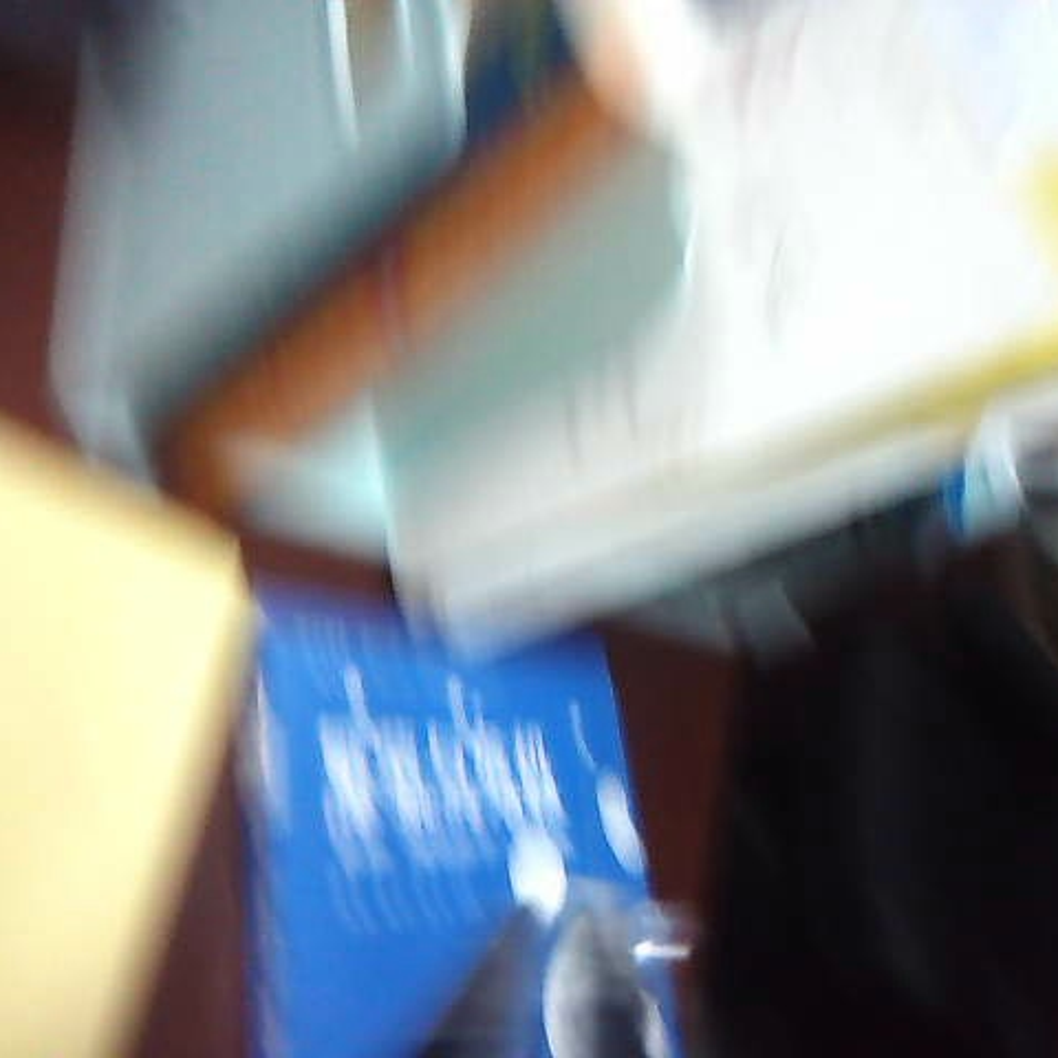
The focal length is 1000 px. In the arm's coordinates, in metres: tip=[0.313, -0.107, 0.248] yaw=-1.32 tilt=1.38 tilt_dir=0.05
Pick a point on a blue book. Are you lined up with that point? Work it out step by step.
Blue book: at (433, 814)
Going straight down, the gripper lands: left of the image
Gap right in the image ≈ 0.105 m
Gap up in the image ≈ 0.130 m
Image right, in the arm's axes = (cos(yaw), sin(yaw)) = (cos(-1.32), sin(-1.32)) = (0.248, -0.969)
Image up, in the arm's axes = (-sin(yaw), cos(yaw)) = (0.969, 0.248)
Move = gap right * image right + gap up * image up = 0.105 * (0.248, -0.969) + 0.130 * (0.969, 0.248) = (0.152, -0.070) m
Goal = tip + move = (0.313, -0.107) + (0.152, -0.070) = (0.465, -0.177) m
Distance to move = sqrt(0.152^2 + (-0.070)^2) = 0.167 m
Lined up (within 0.02 m)? 0.167 >= 0.02, so no
